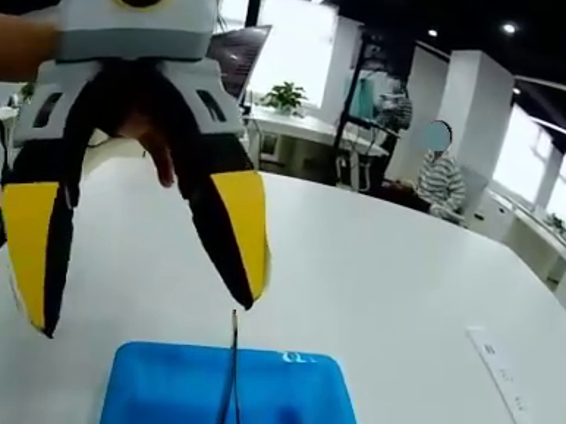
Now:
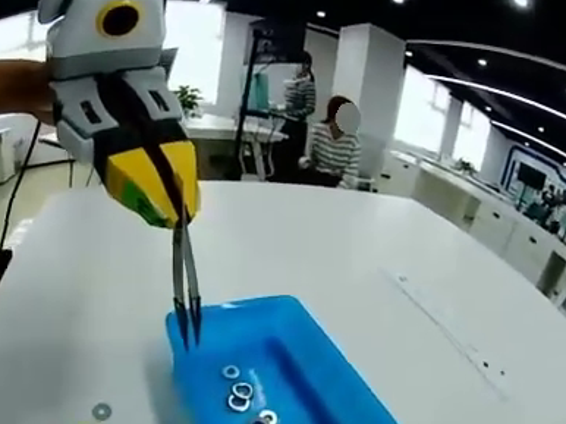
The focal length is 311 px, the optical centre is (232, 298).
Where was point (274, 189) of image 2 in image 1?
[366, 204]
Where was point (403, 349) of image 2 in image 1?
out of view
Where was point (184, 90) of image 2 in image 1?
[288, 86]
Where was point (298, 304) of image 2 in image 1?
[337, 372]
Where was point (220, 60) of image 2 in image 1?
[329, 64]
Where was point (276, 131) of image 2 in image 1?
[375, 144]
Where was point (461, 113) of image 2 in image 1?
[560, 165]
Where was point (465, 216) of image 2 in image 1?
[549, 277]
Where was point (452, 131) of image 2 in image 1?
[549, 182]
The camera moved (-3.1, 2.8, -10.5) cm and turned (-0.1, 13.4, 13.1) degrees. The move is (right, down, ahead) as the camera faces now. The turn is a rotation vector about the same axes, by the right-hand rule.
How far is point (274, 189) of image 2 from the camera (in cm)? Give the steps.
Match in image 1: (366, 204)
Lens distortion: too large to triangulate
Depth by eye ≈ 76.2 cm
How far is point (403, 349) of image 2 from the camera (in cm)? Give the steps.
Match in image 1: out of view, so can't triangulate
Depth by eye ≈ 31.8 cm
